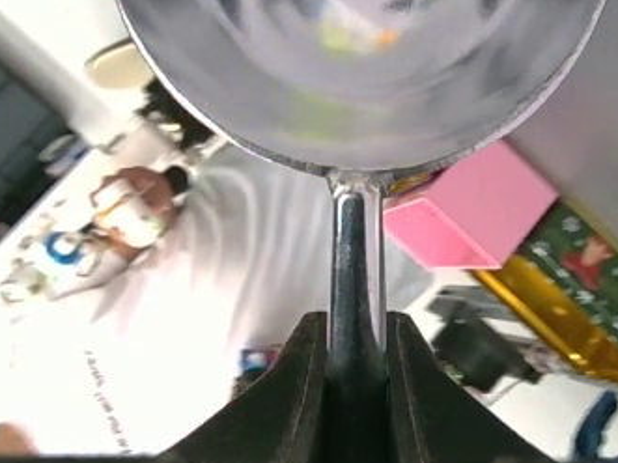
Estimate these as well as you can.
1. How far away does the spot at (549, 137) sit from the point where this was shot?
About 460 millimetres
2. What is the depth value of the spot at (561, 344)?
About 672 millimetres
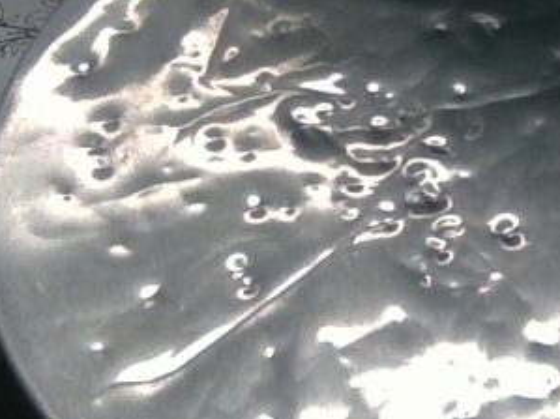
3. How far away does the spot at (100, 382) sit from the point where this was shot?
About 72 millimetres
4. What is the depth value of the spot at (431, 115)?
About 82 millimetres
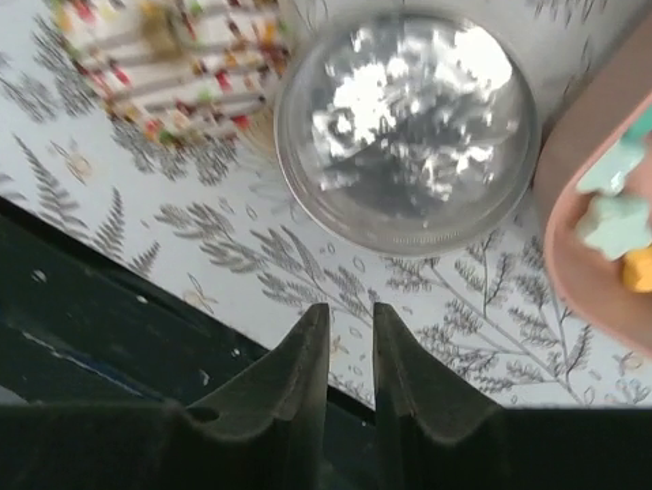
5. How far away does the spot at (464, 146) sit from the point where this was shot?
About 182 millimetres
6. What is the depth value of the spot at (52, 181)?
About 228 millimetres
